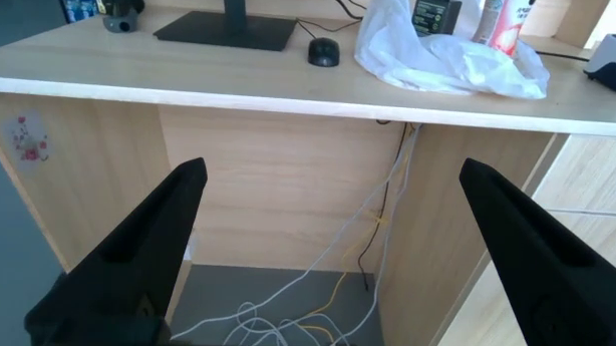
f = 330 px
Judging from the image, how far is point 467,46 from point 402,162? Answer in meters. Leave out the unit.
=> 0.583
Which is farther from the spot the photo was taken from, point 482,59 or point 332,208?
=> point 332,208
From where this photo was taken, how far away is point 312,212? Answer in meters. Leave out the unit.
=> 1.127
